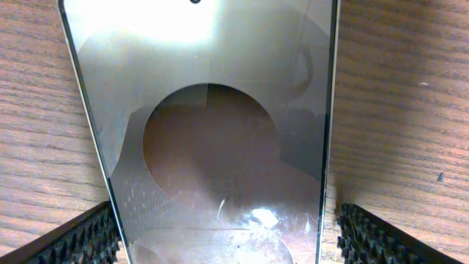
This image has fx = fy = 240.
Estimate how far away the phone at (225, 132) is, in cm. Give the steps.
Physical span: about 7.6 cm
Edge pixels: (91, 132), (330, 132)
Apparent span = 330 - 91 = 239 px
Distance = focal length * physical span / apparent span = 240 * 7.6 / 239 = 7.6 cm
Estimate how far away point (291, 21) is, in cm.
6.5
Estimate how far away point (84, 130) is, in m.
0.084
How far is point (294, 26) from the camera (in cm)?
6.5
